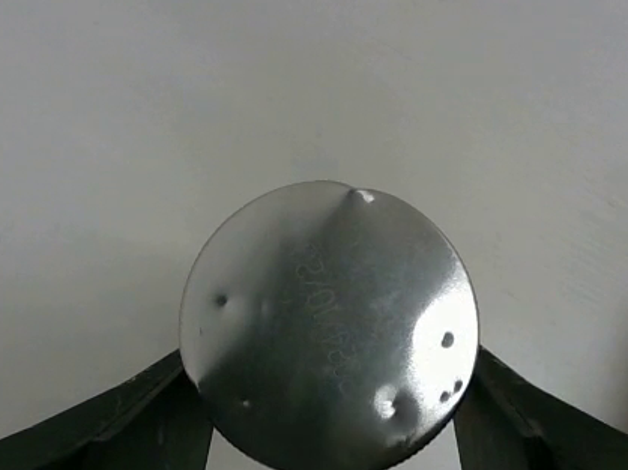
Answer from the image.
Measured from the camera, the silver-lidded bottle seen at <329, 328> is 108 mm away.
Point <205, 204> is at a depth of 279 mm.
The picture puts point <296, 263> at a depth of 110 mm.
Of point <191, 83> and point <394, 454>, the one nearer the lens is point <394, 454>.
Point <301, 189> lies at a distance from the silver-lidded bottle seen at <329, 328> of about 27 mm.
